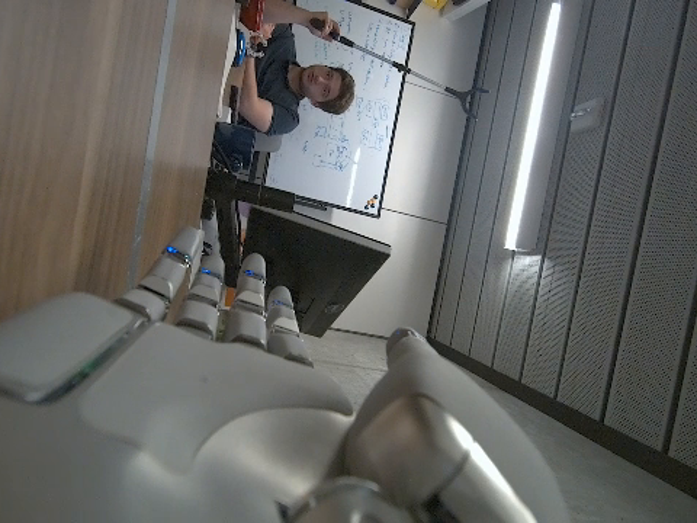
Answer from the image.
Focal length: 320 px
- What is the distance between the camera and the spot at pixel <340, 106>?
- 161 cm or so.
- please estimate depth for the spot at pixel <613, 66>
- The spot at pixel <613, 66> sits about 163 cm away.
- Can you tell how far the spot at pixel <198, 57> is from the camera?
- Looks like 32 cm.
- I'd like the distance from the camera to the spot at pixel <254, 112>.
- Around 140 cm.
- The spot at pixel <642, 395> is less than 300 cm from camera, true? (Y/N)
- Y
